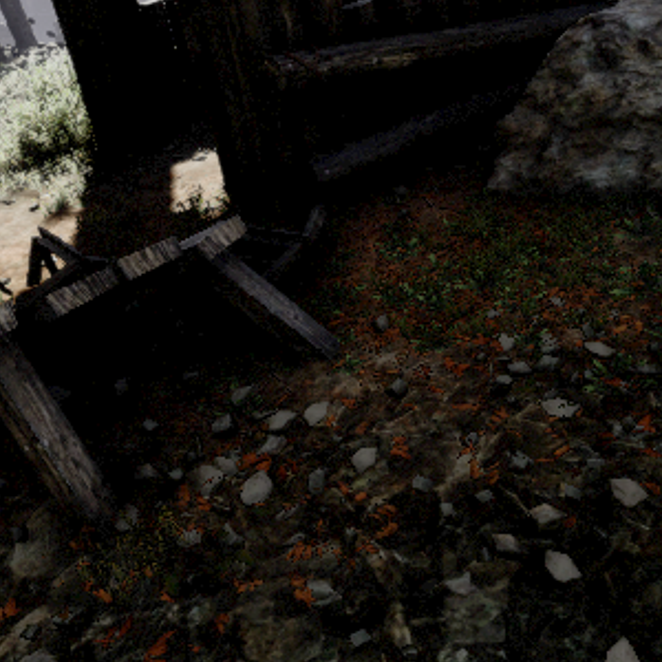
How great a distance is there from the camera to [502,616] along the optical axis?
207cm

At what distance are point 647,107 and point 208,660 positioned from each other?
3867 millimetres

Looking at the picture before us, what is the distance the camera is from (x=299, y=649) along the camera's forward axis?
2.16m

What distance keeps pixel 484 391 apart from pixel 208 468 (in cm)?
117

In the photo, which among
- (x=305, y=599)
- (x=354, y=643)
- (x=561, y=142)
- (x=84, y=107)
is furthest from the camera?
(x=84, y=107)

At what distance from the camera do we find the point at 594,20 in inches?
178

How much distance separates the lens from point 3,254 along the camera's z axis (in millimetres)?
5365

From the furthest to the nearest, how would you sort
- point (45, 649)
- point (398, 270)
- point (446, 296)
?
1. point (398, 270)
2. point (446, 296)
3. point (45, 649)

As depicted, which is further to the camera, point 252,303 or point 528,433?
point 252,303

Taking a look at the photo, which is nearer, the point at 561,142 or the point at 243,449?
the point at 243,449

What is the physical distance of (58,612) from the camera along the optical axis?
250cm

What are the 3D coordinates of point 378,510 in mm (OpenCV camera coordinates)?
(176, 639, 2476)

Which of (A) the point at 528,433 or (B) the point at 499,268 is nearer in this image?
(A) the point at 528,433

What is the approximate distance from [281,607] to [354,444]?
732mm

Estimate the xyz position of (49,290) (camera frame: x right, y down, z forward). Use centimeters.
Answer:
(-167, -24, 437)

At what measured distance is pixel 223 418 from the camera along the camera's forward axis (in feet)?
10.00

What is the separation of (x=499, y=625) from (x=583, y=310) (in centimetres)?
168

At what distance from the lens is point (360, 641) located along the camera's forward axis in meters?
2.08

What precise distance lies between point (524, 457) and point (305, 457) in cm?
86

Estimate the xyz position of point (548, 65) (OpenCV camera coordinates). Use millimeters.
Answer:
(1447, -1744, 4599)

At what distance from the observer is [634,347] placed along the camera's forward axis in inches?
114

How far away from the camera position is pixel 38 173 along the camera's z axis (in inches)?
272

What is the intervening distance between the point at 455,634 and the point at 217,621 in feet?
2.46
